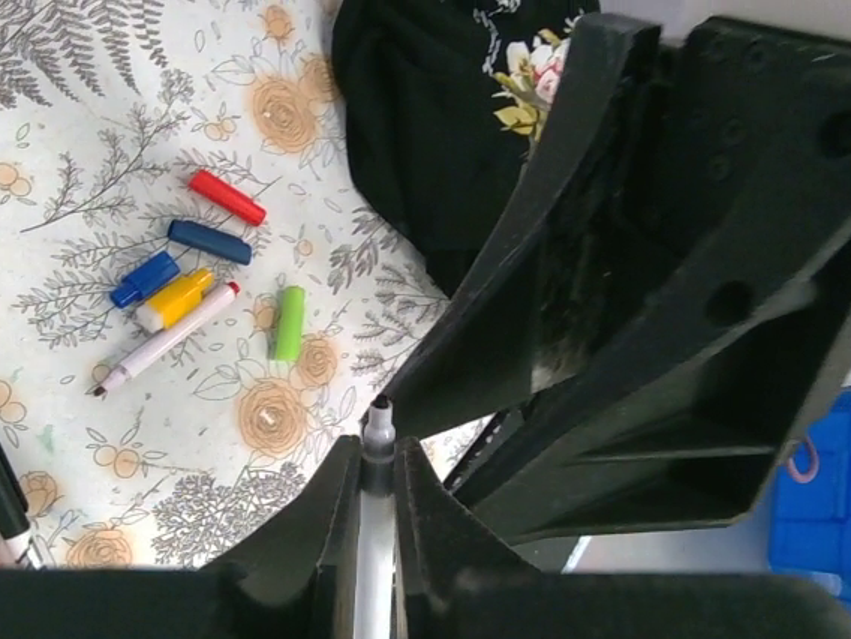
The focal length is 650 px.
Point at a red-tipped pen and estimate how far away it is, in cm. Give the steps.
Pixel: (167, 338)
Endpoints: (94, 394), (237, 285)
Size in pixels = sqrt((237 - 94)^2 + (394 - 285)^2) = 180 px
True size ≈ 8.5 cm
Depth = focal length * true size / size in pixels = 650 * 8.5 / 180 = 30.7 cm
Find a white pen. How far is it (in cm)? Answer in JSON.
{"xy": [373, 554], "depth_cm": 13.9}
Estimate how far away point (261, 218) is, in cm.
33.8
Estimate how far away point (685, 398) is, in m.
0.145
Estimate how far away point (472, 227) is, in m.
0.400
